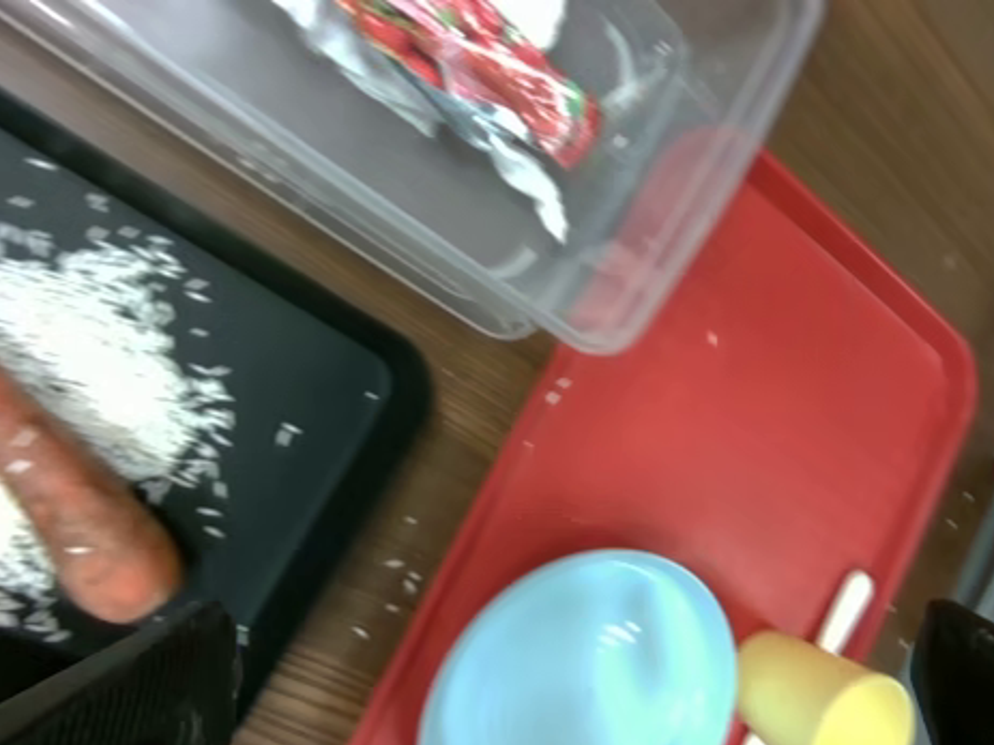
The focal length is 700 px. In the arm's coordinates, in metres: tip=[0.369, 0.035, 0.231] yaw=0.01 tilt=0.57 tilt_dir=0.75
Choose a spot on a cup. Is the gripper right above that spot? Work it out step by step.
Cup: at (825, 709)
Going straight down, the gripper lands at: (346, 418)
Gap right in the image ≈ 0.218 m
Gap up in the image ≈ -0.147 m
Image right, in the arm's axes = (cos(yaw), sin(yaw)) = (cos(0.01), sin(0.01)) = (1.000, 0.010)
Image up, in the arm's axes = (-sin(yaw), cos(yaw)) = (-0.010, 1.000)
Move = gap right · image right + gap up · image up = 0.218 · (1.000, 0.010) + (-0.147) · (-0.010, 1.000) = (0.219, -0.145) m
New position = tip + move = (0.369, 0.035) + (0.219, -0.145) = (0.588, -0.110) m
Length of the move = √(0.219² + (-0.145)²) = 0.263 m
Lined up (within 0.02 m)? 0.263 ≥ 0.02, so no
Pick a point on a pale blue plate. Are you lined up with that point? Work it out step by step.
Pale blue plate: at (587, 677)
Going straight down, the gripper lands at: (346, 418)
Gap right in the image ≈ 0.124 m
Gap up in the image ≈ -0.147 m
Image right, in the arm's axes = (cos(yaw), sin(yaw)) = (cos(0.01), sin(0.01)) = (1.000, 0.010)
Image up, in the arm's axes = (-sin(yaw), cos(yaw)) = (-0.010, 1.000)
Move = gap right · image right + gap up · image up = 0.124 · (1.000, 0.010) + (-0.147) · (-0.010, 1.000) = (0.125, -0.146) m
New position = tip + move = (0.369, 0.035) + (0.125, -0.146) = (0.494, -0.111) m
Length of the move = √(0.125² + (-0.146)²) = 0.192 m
Lined up (within 0.02 m)? 0.192 ≥ 0.02, so no
